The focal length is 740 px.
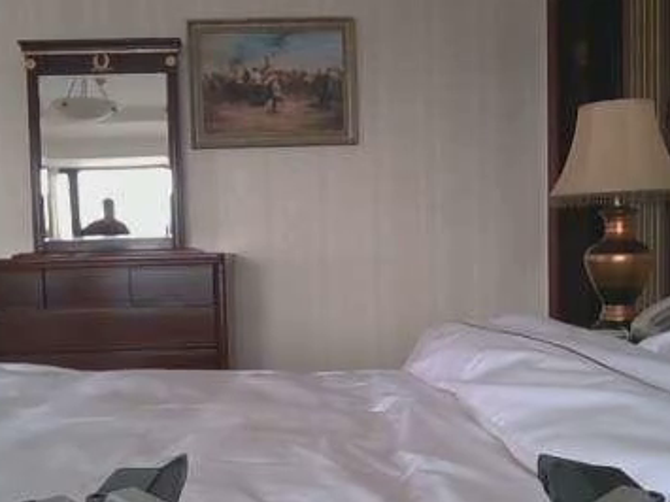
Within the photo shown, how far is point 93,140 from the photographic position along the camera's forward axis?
3479 mm

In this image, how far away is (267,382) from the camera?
1.481 metres

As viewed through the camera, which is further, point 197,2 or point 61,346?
point 197,2

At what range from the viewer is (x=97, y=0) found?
3529 millimetres

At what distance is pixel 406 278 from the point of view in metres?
3.618

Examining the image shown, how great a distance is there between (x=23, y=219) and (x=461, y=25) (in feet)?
7.522

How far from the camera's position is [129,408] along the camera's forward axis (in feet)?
3.808

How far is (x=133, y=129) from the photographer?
349.2 cm

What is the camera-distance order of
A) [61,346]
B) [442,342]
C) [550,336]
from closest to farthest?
[550,336]
[442,342]
[61,346]

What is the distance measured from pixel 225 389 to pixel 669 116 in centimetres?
185.8

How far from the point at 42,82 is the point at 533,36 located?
234.1 cm

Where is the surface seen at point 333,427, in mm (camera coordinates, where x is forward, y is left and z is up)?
(1030, 3, -250)

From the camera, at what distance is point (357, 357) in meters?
3.600

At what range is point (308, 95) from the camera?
11.751 ft

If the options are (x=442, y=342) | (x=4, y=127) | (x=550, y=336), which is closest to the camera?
(x=550, y=336)

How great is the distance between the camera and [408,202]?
3.620 metres

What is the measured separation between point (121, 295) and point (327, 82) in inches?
55.44

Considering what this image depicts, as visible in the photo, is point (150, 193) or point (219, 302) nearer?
point (219, 302)

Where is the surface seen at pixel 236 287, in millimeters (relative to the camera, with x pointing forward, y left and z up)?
(3567, 474, -181)

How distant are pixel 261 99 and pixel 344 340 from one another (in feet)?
4.022

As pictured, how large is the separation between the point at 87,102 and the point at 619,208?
2.402 m

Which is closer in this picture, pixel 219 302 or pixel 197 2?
pixel 219 302

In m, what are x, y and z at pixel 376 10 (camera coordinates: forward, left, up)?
(3.611, -0.198, 1.147)
